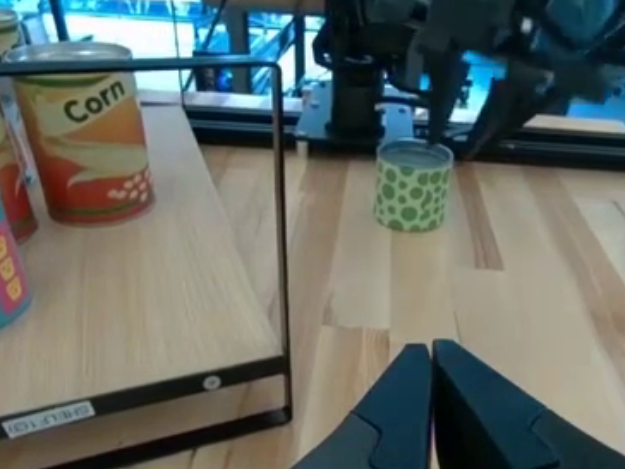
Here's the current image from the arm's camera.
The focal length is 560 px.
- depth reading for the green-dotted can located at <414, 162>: 45.6 centimetres
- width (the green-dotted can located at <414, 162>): 5.7 centimetres
